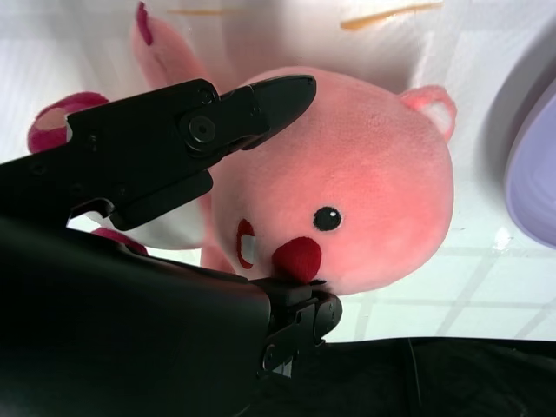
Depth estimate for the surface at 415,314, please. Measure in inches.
approximately 14.7 in
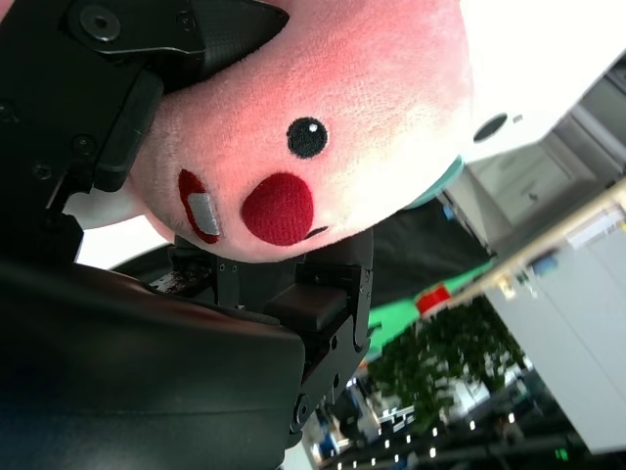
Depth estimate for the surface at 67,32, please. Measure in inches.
approximately 2.4 in
